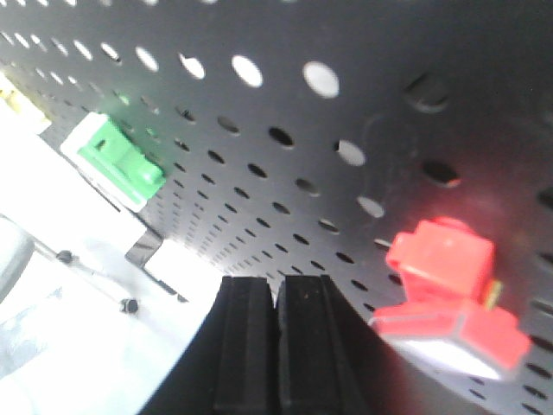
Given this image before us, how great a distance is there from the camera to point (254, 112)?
123 mm

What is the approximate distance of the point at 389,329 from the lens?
4.36 inches

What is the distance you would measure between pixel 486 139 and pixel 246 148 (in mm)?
82

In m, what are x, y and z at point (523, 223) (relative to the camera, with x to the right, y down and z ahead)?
(0.049, 0.006, 0.085)

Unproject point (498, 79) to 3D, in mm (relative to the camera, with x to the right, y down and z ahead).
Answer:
(34, -17, 66)

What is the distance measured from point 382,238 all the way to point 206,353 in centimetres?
7.0

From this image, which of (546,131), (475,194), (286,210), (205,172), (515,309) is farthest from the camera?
(205,172)

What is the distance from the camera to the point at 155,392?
0.069m

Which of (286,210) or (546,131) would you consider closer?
(546,131)

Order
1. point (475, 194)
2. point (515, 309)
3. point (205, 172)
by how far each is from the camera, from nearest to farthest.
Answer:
1. point (475, 194)
2. point (515, 309)
3. point (205, 172)

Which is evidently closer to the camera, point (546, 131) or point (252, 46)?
point (546, 131)

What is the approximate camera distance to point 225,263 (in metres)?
0.317

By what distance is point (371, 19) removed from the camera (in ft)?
0.238

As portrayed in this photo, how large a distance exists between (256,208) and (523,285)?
0.349 ft

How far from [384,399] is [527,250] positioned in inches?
1.83

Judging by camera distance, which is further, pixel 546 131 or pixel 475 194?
pixel 475 194

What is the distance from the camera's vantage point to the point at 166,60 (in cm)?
13.4

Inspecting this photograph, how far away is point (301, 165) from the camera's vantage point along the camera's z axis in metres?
0.128

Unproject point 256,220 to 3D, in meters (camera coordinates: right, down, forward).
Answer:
(-0.009, 0.012, 0.195)

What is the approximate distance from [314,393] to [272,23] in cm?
7.2

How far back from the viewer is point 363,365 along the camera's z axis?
0.075 meters

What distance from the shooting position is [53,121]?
0.304 meters

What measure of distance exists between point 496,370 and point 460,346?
0.049 ft
